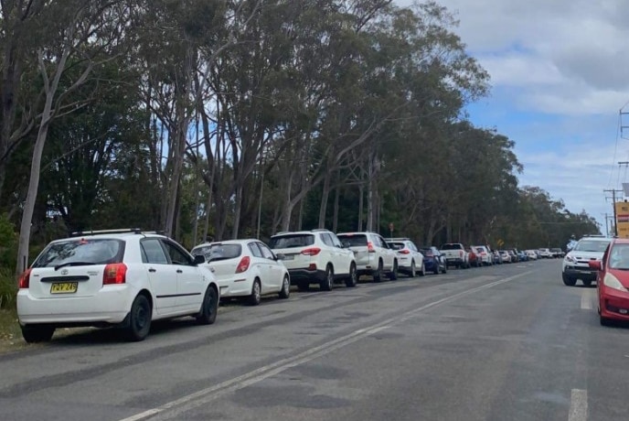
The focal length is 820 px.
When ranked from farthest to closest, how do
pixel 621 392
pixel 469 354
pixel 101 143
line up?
pixel 101 143, pixel 469 354, pixel 621 392

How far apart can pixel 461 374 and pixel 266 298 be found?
11.8 meters

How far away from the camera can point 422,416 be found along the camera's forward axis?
7.29 meters

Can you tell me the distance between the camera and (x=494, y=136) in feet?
220

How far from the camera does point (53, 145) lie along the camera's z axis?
34.6 metres

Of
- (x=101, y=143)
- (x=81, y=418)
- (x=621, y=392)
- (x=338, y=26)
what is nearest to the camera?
(x=81, y=418)

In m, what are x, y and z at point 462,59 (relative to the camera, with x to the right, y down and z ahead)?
(7.79, -7.93, 43.06)

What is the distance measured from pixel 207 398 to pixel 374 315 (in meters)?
8.17

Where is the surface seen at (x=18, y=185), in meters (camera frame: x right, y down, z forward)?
(-12.95, -1.10, 35.75)

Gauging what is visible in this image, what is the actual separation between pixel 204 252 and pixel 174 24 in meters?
8.74

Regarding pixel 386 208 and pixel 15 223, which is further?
pixel 386 208

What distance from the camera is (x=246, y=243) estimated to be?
60.3ft

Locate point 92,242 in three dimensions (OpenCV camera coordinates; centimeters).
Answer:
(-330, 47, 1216)

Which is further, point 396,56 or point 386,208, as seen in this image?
point 386,208

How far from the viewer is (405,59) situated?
3969cm

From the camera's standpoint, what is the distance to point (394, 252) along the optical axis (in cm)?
3222

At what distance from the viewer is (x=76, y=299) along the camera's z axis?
11547 millimetres

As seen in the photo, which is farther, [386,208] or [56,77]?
[386,208]

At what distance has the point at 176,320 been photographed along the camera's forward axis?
15.5 metres

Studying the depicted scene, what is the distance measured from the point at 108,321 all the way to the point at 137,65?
1574cm

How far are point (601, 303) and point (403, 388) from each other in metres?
7.16

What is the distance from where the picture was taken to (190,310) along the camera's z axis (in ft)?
45.1

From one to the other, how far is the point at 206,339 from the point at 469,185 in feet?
171
